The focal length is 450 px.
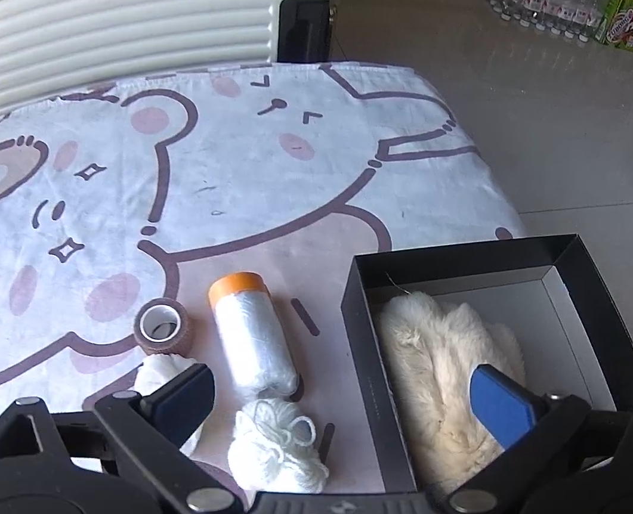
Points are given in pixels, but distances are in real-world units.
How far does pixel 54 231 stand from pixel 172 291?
0.489ft

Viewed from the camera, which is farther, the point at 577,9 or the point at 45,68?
the point at 577,9

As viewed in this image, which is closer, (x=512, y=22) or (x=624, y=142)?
(x=624, y=142)

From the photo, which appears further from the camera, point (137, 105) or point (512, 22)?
point (512, 22)

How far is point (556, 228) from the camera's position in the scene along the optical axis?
66.1 cm

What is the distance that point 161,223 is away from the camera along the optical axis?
0.39 meters

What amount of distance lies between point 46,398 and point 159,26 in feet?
1.41

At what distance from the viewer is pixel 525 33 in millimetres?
1142

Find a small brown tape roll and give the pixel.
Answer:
[161, 324]

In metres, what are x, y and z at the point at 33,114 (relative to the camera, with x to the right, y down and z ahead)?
(-0.370, -0.186, 0.473)

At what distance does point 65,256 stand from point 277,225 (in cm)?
19.9

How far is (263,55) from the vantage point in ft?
1.77

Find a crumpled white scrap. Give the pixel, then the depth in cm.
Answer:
(158, 369), 27.5 cm

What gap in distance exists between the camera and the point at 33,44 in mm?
426

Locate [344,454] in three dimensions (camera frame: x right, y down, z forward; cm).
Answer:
(1.8, 13.5, 28.3)

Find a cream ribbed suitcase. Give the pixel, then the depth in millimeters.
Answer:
(135, 11), 443 millimeters

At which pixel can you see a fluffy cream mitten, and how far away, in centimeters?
[445,369], 25.2 centimeters

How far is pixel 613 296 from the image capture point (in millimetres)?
590

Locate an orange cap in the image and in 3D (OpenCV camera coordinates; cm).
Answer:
[238, 285], at (-5.5, 2.0, 31.1)

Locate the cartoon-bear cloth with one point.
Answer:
(105, 190)

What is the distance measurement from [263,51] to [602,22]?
1.33 meters

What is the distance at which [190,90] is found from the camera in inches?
19.70

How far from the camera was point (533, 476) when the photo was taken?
0.203 feet
